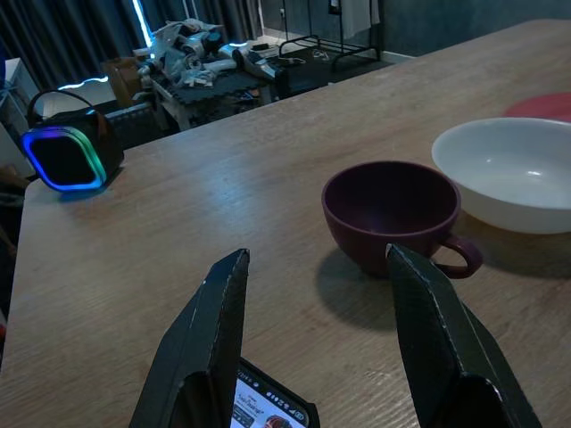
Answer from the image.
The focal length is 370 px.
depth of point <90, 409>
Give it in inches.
8.9 inches
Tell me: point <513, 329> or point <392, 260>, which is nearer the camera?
Point <392, 260>
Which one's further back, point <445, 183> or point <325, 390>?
Point <445, 183>
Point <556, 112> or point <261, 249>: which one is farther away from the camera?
Point <556, 112>
